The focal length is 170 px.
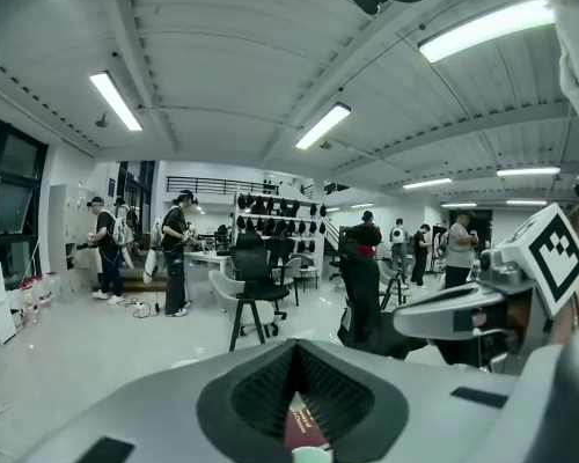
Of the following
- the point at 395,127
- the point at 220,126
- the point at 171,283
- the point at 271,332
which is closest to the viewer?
the point at 271,332

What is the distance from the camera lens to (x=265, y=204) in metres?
3.498

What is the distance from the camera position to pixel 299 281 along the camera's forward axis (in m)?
3.674

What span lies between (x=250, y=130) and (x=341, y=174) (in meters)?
2.366

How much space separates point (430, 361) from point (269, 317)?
1.648 m

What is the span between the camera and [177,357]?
3.826 feet

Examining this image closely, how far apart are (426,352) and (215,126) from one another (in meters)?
4.258

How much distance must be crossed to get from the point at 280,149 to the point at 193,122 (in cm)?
172.5

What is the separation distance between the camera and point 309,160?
395.3cm

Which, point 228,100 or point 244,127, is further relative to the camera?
point 244,127

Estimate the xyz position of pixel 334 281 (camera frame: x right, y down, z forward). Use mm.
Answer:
(1048, 1170, 3885)

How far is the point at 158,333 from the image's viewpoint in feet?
4.658

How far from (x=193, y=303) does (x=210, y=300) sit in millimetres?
268

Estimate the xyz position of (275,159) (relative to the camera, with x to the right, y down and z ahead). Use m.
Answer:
(-0.336, -1.695, 3.980)

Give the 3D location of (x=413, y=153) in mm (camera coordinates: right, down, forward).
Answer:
(2363, -1568, 2851)

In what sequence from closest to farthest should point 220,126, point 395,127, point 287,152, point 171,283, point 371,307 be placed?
point 371,307 < point 171,283 < point 395,127 < point 220,126 < point 287,152

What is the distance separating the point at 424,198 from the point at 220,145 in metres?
5.191

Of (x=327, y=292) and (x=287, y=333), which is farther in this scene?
(x=327, y=292)

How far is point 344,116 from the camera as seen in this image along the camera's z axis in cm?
178.6

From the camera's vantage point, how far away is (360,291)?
972 mm

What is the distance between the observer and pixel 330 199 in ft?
15.960

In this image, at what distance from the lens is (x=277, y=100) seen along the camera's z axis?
2066 mm

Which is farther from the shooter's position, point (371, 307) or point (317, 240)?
point (317, 240)
